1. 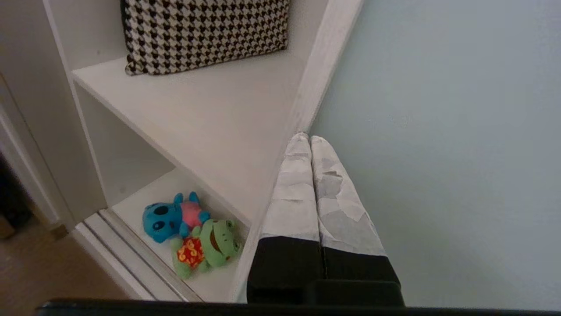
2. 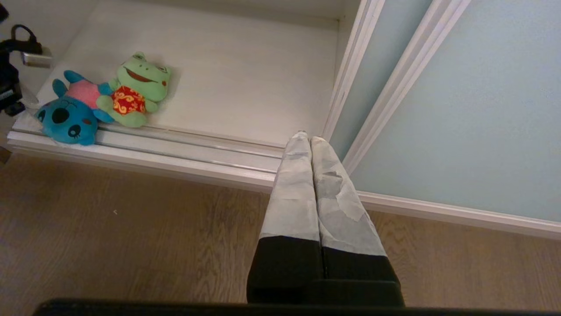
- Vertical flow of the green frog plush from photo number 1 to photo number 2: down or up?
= up
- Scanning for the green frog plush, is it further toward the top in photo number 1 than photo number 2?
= no
